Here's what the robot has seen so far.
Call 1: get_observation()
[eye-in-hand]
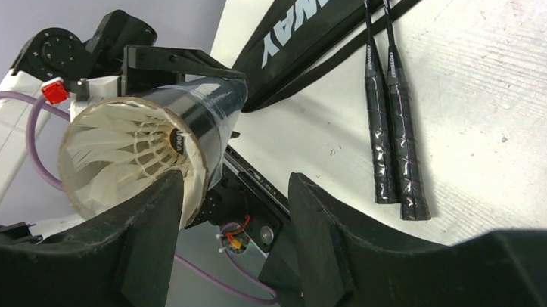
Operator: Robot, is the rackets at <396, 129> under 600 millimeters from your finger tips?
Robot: yes
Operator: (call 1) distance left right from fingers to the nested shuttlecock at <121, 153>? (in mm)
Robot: left by 61
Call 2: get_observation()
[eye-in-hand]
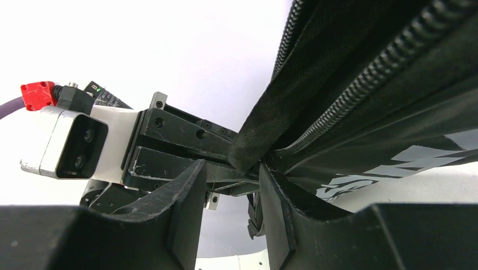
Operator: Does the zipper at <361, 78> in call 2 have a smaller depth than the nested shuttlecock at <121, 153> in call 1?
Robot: yes
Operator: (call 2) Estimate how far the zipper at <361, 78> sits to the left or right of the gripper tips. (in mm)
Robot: right by 37
